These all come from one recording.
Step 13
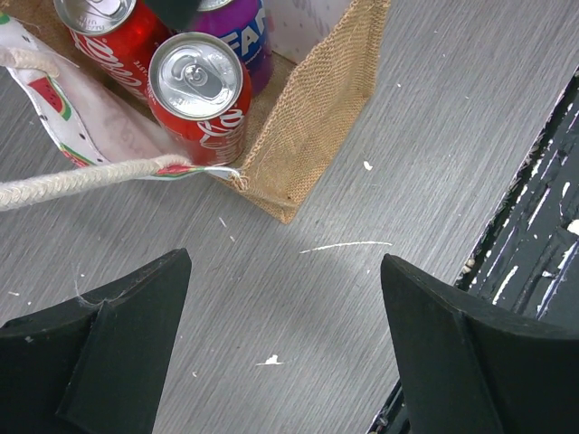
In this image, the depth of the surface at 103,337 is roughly 81 mm.
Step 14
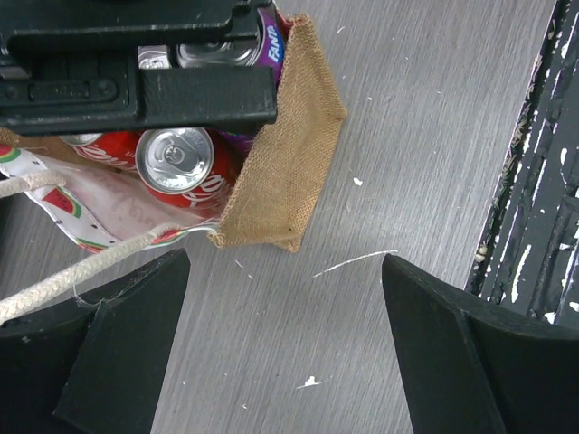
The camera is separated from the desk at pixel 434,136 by 317 mm.
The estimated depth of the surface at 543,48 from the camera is 303 mm.
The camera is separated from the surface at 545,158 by 296 mm.
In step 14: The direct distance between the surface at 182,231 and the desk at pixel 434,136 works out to 234 mm.
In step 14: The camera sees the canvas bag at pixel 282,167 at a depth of 242 mm.
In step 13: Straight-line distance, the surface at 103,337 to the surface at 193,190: 250 mm.
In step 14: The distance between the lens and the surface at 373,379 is 312 mm.
